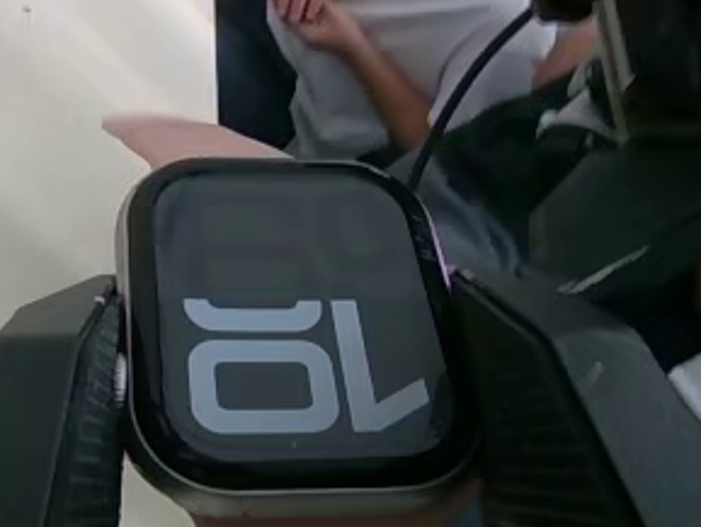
Along the camera's viewing axis, the spot at pixel (643, 387) is 7.5 centimetres out.
Comparing the spot at pixel (25, 3) and the spot at pixel (115, 404), the smaller distance from the camera belongs to the spot at pixel (115, 404).
Looking through the camera, the spot at pixel (253, 397) is about 9.3 centimetres away.
For the spot at pixel (568, 399) versus the spot at pixel (221, 321), the deeper object is the spot at pixel (221, 321).
The spot at pixel (301, 409) appears at a camera distance of 9.3 centimetres.
